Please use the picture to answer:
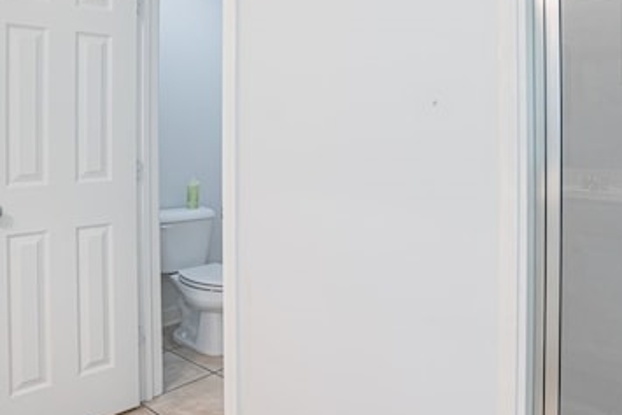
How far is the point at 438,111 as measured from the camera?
1.38 meters

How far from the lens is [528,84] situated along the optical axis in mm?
1225

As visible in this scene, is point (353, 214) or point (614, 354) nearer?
point (614, 354)

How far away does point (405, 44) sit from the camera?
4.68ft

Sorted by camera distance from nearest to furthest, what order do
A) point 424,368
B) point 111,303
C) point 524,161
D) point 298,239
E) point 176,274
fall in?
point 524,161
point 424,368
point 298,239
point 111,303
point 176,274

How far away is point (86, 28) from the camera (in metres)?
2.20

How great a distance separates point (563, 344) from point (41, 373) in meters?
1.98

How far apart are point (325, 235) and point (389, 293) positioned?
11.2 inches

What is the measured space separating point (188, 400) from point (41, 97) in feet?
5.00

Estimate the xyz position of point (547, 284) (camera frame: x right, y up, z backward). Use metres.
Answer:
(0.61, -0.20, -1.36)

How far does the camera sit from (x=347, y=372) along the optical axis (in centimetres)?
169

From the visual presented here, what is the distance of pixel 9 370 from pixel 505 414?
1.86 meters

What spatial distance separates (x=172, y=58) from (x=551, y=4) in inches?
103

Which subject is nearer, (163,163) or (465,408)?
(465,408)

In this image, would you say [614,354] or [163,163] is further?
[163,163]

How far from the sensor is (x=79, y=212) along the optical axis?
89.9 inches

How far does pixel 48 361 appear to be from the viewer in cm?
227

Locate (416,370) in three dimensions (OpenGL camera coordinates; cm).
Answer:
(30, -45, -151)

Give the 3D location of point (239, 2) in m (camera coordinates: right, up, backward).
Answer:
(-0.26, 0.75, -1.85)

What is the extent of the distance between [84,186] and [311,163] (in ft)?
3.67

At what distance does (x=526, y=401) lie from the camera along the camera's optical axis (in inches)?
52.4

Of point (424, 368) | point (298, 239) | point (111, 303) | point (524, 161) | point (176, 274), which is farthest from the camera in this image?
point (176, 274)

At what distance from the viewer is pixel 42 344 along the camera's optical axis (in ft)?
7.40
